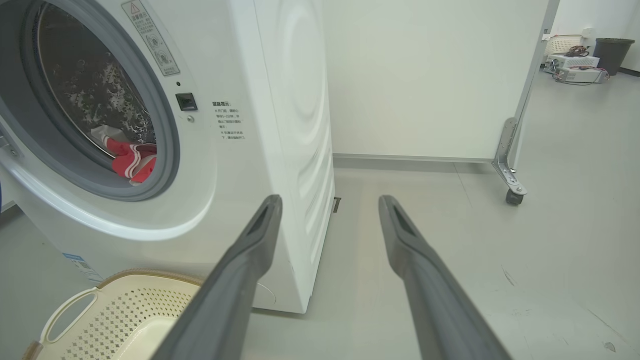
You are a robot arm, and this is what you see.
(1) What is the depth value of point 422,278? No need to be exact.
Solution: 3 in
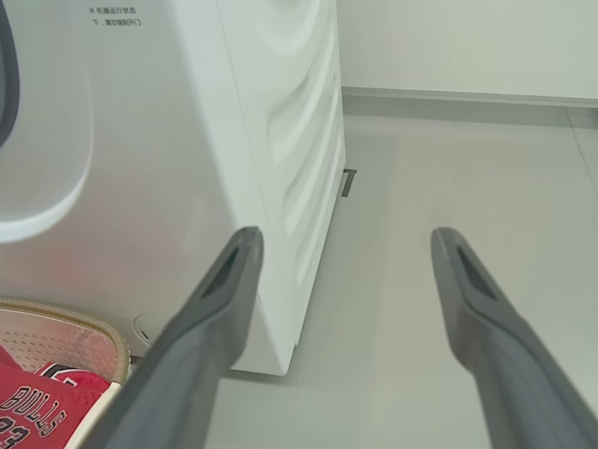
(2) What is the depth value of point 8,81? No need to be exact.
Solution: 13 in
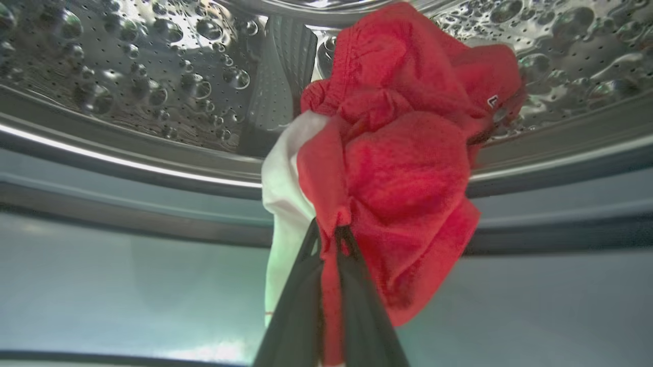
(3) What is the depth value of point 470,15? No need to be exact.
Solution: 10 in
